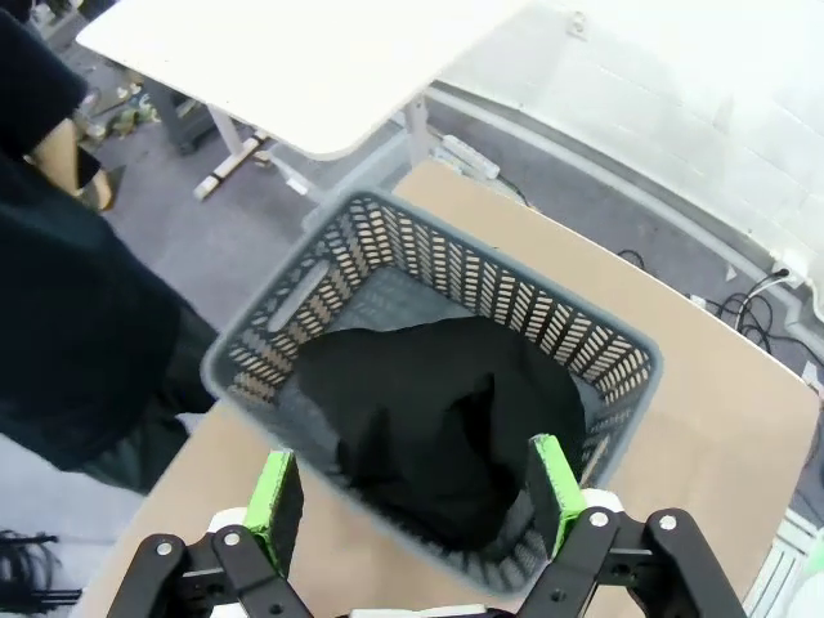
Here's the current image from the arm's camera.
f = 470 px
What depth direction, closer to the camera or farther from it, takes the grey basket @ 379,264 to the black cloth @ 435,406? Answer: closer
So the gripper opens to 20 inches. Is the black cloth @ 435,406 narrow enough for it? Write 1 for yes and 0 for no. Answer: 1
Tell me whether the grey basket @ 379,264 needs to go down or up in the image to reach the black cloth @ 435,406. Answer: down
